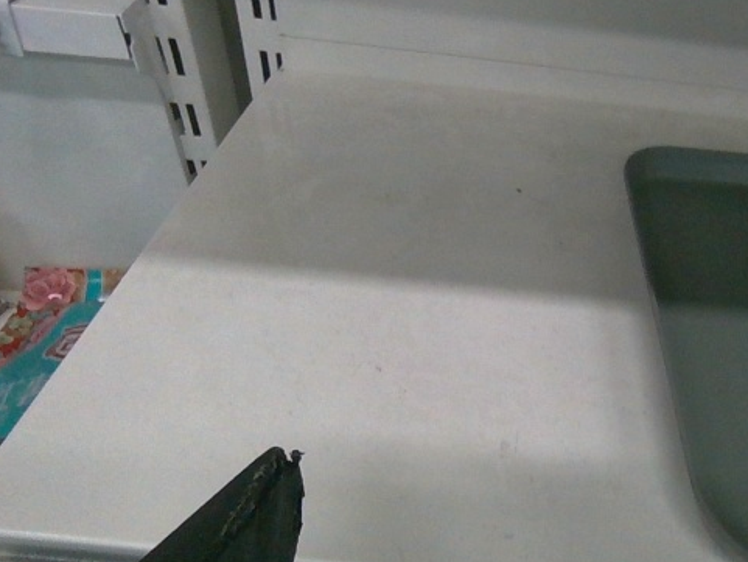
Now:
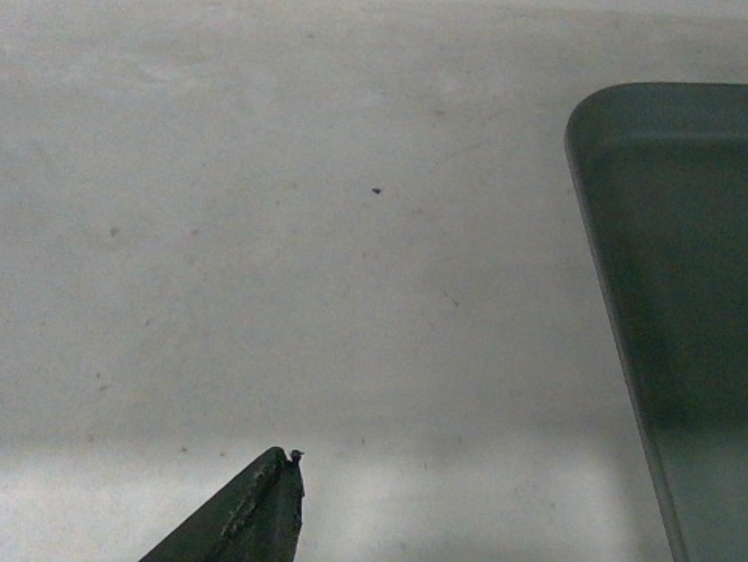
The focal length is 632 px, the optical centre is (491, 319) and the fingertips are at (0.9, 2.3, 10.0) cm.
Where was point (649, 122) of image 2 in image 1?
[672, 168]
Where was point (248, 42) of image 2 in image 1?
[443, 111]
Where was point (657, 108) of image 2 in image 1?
[677, 161]
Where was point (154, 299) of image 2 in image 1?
[411, 225]
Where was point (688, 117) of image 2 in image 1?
[697, 167]
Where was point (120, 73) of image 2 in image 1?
[376, 122]
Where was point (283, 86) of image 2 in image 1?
[466, 135]
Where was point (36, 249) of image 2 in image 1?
[351, 199]
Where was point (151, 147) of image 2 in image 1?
[399, 159]
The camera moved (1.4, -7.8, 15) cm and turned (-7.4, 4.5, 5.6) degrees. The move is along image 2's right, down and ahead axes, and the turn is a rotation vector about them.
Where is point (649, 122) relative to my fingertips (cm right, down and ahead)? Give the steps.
Match in image 1: (672, 168)
Lens distortion: small
With the camera's turn undone = (672, 168) rotated by (7.4, -4.5, -5.6) degrees = (606, 67)
Disparity in y = 67 - 122 = -55 px
Pixels from centre = 67 - 319 = -252 px
Depth = (focal length · move down - pixels from centre · move ahead) / disparity = (632 · (-7.8) - (-252) · 15) / (-55) = (-4929.6 - (-3780)) / (-55) = -1149.6 / (-55) = 20.9 cm
Right of the camera = (x - centre x) · depth / focal length = (649 - 491) · 20.9 / 632 = 5.2 cm
Down from the camera = (y - centre y) · depth / focal length = (122 - 319) · 20.9 / 632 = -6.5 cm
From the fingertips = (right, down, depth) - fingertips = (5.2, -6.5, 20.9) - (0.9, 2.3, 10.0) = (4.3, -8.8, 10.9) cm
If I closed now, would that point be between the fingertips? no
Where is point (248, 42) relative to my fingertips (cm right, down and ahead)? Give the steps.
Match in image 1: (443, 111)
Lens distortion: small
With the camera's turn undone = (443, 111) rotated by (7.4, -4.5, -5.6) degrees = (363, 22)
Disparity in x = 363 - 248 = 115 px
Pixels from centre = 363 - 491 = -128 px
Depth = (focal length · move right - pixels from centre · move ahead) / disparity = (632 · 1.4 - (-128) · 15) / 115 = (884.8 - (-1920)) / 115 = 2804.8 / 115 = 24.4 cm
Right of the camera ≈ -9.4 cm
Down from the camera ≈ -10.8 cm
From the fingertips = (right, down, depth) - fingertips = (-9.4, -10.8, 24.4) - (0.9, 2.3, 10.0) = (-10.3, -13.1, 14.4) cm
If I closed now, would that point be between the fingertips? no
